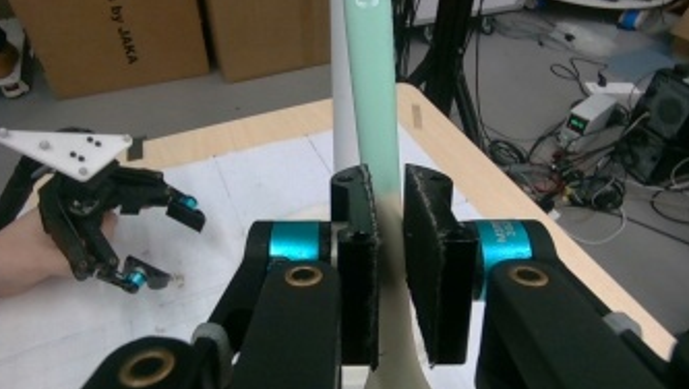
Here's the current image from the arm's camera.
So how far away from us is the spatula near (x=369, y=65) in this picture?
From where the picture was taken, the spatula near (x=369, y=65) is about 11.1 centimetres away.
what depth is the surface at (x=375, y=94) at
The depth of the surface at (x=375, y=94) is 11.2 centimetres.
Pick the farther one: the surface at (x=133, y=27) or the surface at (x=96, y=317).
Between the surface at (x=133, y=27) and the surface at (x=96, y=317), the more distant from the lens is the surface at (x=133, y=27).
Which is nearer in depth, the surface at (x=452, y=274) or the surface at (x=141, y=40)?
Weighing the surface at (x=452, y=274) against the surface at (x=141, y=40) for camera distance, the nearer is the surface at (x=452, y=274).
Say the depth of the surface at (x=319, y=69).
From the lens, the surface at (x=319, y=69) is about 197.5 centimetres away.
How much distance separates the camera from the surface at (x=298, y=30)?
The camera sees the surface at (x=298, y=30) at a depth of 183.3 centimetres.
